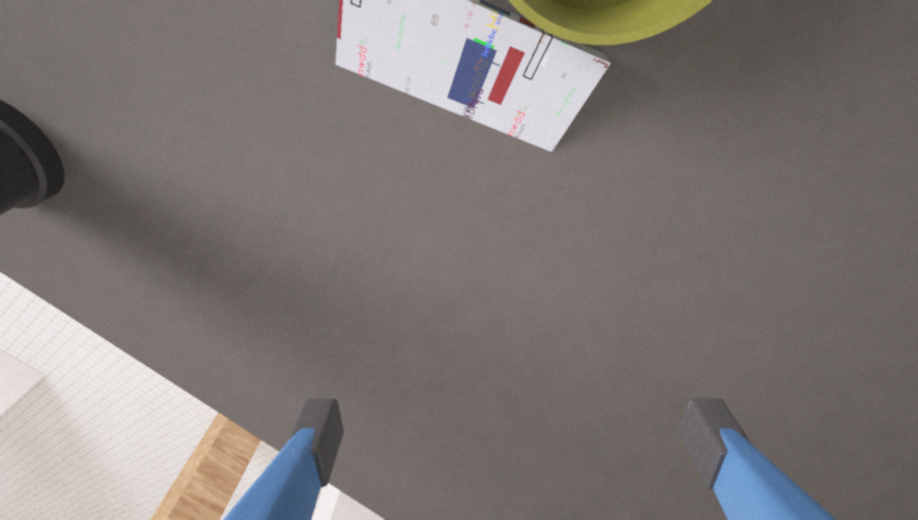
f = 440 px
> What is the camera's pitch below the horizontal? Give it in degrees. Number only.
54
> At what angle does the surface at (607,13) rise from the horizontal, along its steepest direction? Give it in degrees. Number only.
82
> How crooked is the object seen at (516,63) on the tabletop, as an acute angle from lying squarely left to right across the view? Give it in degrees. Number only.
20
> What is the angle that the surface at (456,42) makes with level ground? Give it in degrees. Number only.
22
